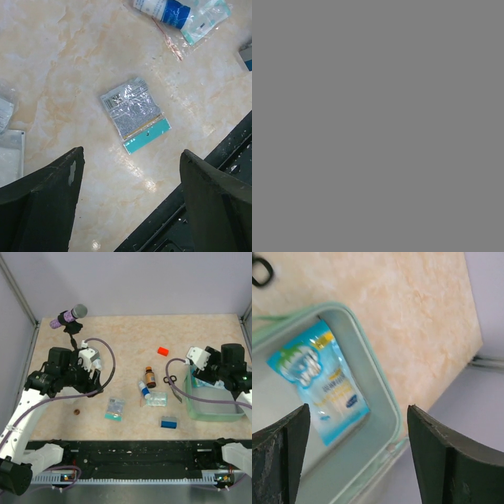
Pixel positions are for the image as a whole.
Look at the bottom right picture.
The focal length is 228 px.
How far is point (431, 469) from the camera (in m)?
0.100
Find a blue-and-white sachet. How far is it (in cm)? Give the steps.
Position in the image: (317, 386)
Edges: (301, 399), (347, 366)
Span in pixels = sqrt((347 - 301)^2 + (399 - 366)^2) = 57 px
Real span: about 8.1 cm
Distance = focal length * real span / span in pixels = 228 * 8.1 / 57 = 32.4 cm
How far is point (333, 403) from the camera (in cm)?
33.6
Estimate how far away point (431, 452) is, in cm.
10.0
